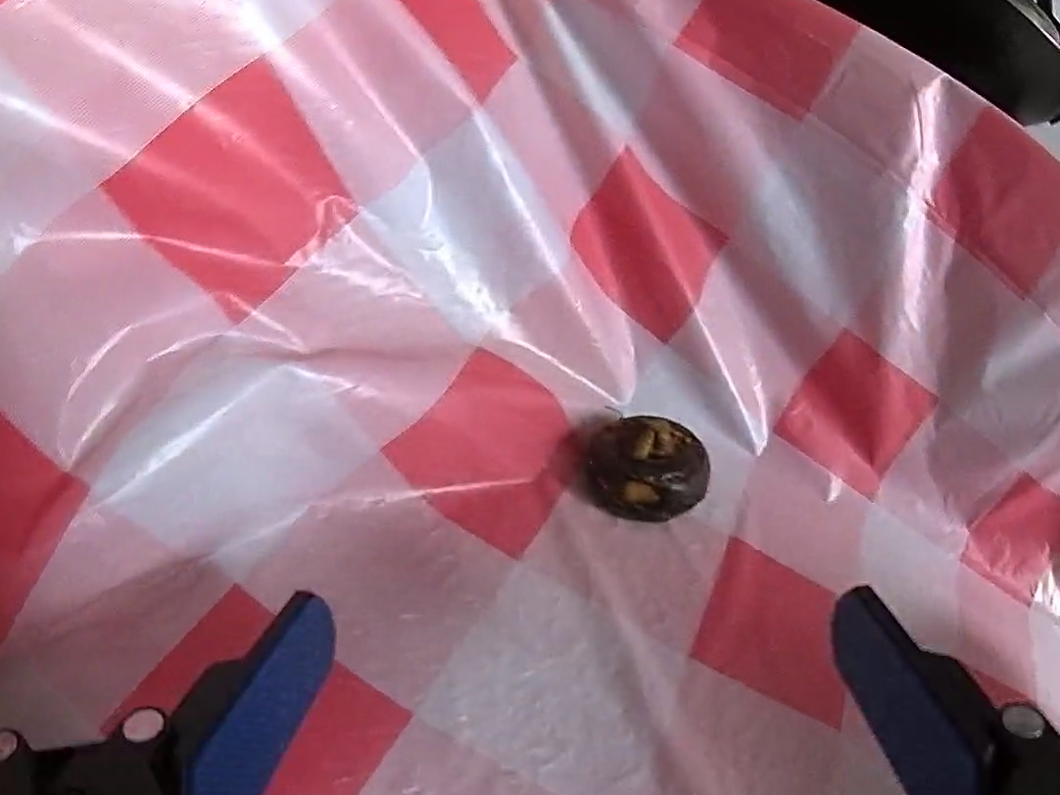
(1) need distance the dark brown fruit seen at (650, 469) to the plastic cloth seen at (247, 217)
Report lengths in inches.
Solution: 5.5 inches
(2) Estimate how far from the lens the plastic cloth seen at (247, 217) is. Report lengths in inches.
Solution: 5.2 inches
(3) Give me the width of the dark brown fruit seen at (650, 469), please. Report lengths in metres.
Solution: 0.042 metres
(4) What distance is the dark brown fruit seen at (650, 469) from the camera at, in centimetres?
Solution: 19.1 centimetres
